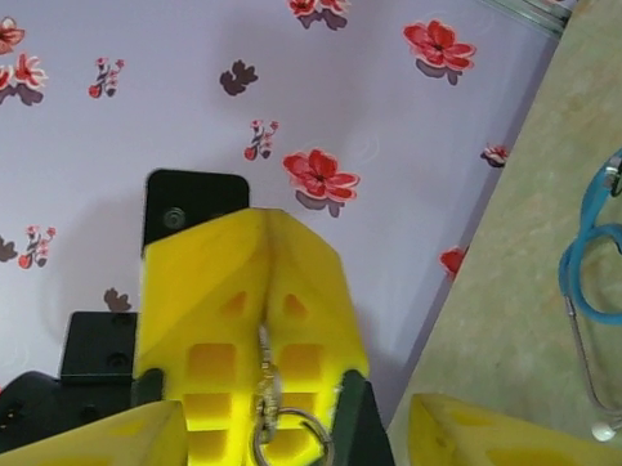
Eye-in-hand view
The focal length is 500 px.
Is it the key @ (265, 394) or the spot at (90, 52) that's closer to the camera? the key @ (265, 394)
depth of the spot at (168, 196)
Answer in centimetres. 19.3 cm
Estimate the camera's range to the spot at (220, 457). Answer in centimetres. 11.1 cm
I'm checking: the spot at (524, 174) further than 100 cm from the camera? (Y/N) N
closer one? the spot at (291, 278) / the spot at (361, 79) the spot at (291, 278)
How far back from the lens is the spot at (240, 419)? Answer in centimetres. 10.8 cm
